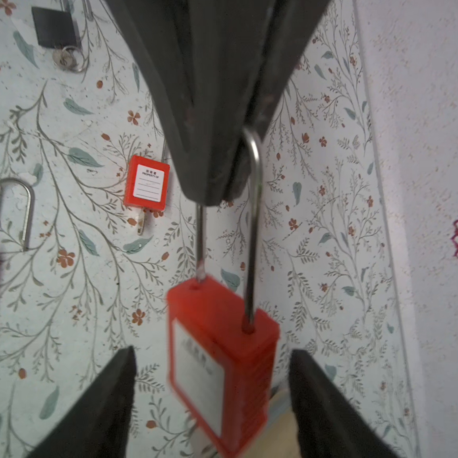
Up/down to aim the fingers at the red padlock at (222, 361) (camera frame):
Up.
